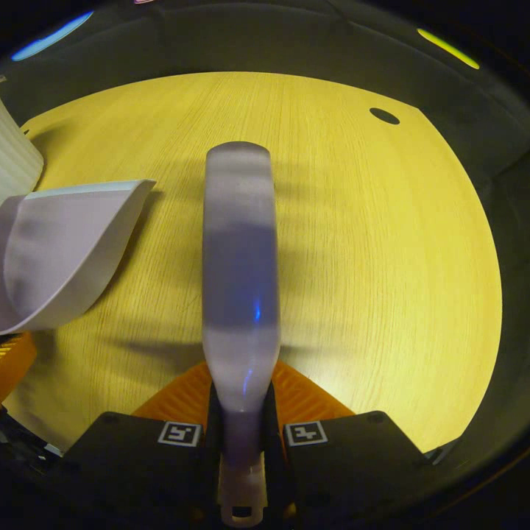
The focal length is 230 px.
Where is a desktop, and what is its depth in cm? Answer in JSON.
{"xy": [390, 258], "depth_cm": 16.6}
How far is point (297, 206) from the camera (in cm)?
17.9
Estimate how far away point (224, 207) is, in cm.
10.2
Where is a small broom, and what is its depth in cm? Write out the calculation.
Location: (240, 272)
Edge pixels: (202, 334), (278, 334)
Size in the image = 278 - 202 = 76 px
Actual size ~ 3.2 cm
Distance = focal length * actual size / size in the image = 230 * 3.2 / 76 = 9.7 cm
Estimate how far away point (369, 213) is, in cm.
17.6
